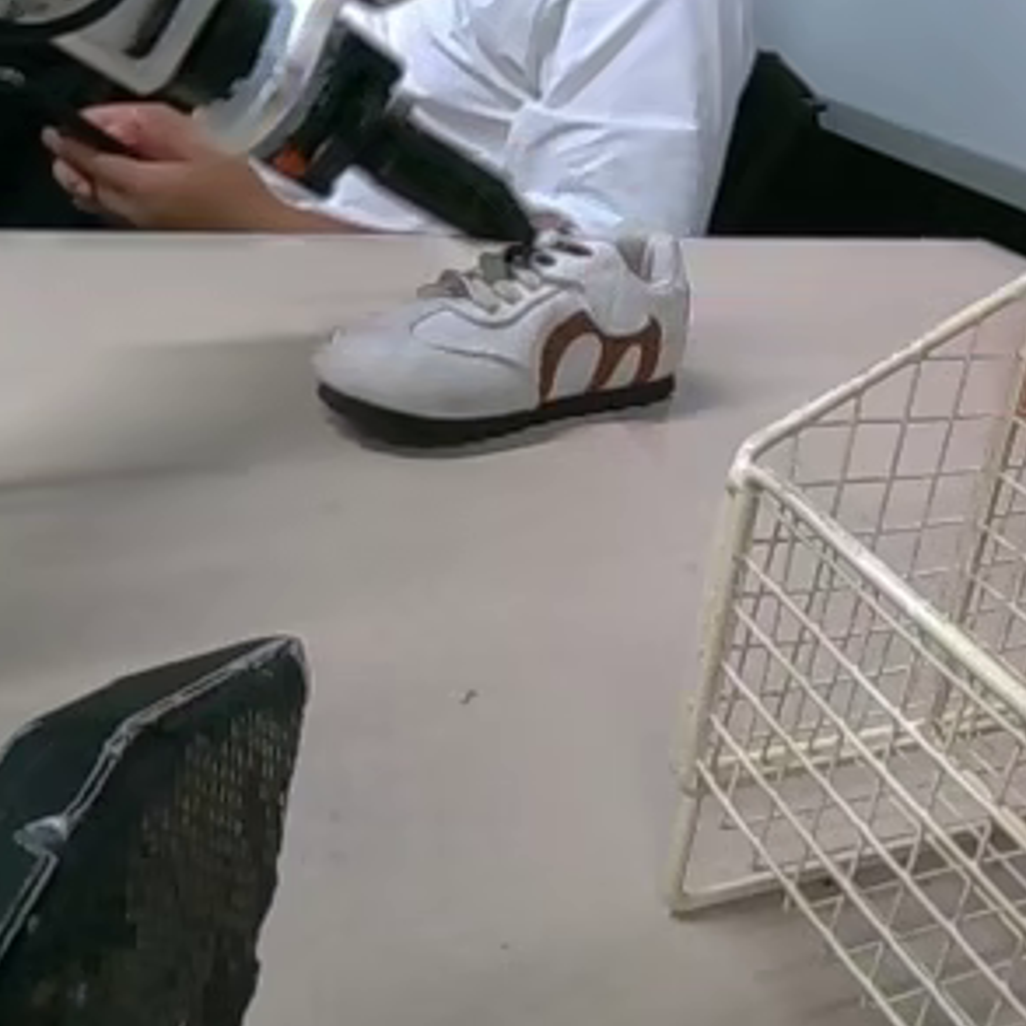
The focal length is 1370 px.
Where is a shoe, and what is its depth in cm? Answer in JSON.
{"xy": [551, 330], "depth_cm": 48.9}
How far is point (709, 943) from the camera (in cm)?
28.4
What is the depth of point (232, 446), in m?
0.444
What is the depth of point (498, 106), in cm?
92.5
